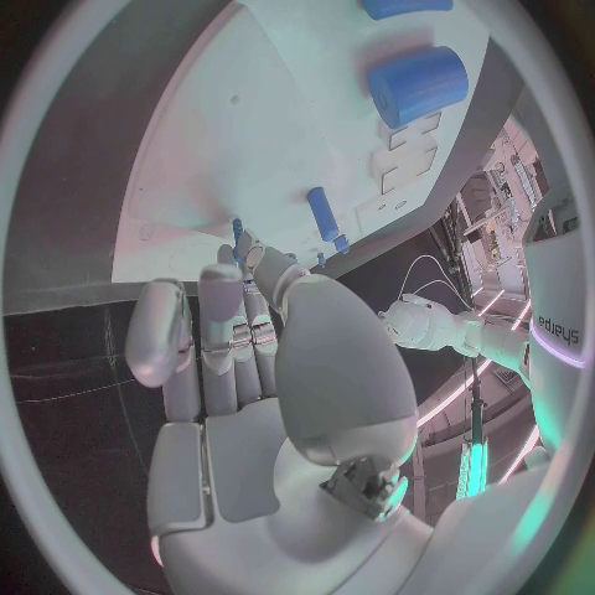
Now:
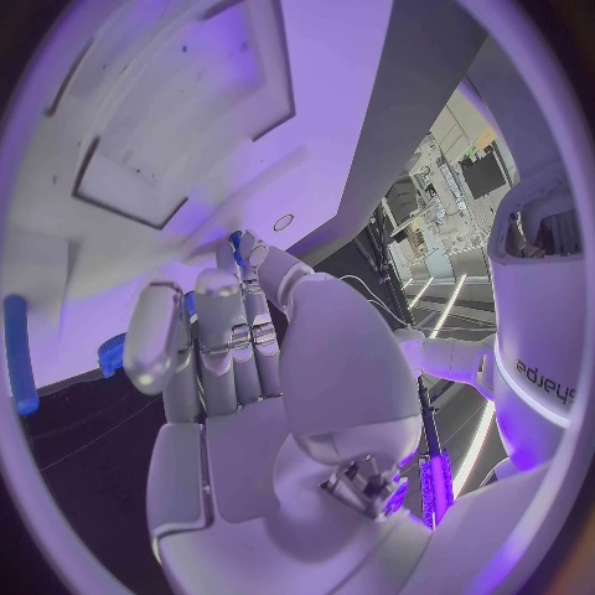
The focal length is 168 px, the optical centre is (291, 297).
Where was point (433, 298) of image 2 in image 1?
[500, 313]
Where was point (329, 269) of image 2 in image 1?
[407, 252]
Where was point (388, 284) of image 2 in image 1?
[458, 275]
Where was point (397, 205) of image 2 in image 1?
[471, 201]
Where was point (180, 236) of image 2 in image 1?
[366, 199]
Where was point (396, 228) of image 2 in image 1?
[469, 227]
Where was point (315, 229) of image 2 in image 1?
[409, 213]
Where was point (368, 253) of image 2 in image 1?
[442, 243]
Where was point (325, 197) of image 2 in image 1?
[421, 193]
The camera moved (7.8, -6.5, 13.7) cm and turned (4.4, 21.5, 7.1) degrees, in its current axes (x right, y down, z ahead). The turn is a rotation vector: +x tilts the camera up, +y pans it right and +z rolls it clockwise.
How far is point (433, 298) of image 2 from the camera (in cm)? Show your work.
Match in image 1: (500, 313)
Lens distortion: too large to triangulate
Depth ≈ 323.7 cm
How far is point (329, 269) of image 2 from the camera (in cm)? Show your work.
Match in image 1: (407, 252)
Lens distortion: too large to triangulate
Depth ≈ 65.9 cm
